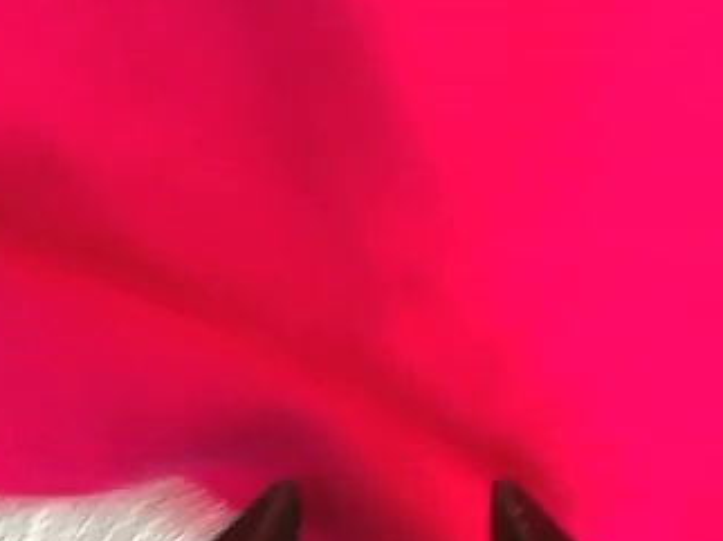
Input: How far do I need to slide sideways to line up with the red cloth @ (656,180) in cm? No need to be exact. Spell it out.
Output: right: six centimetres
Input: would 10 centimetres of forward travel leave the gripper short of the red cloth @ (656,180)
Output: nope
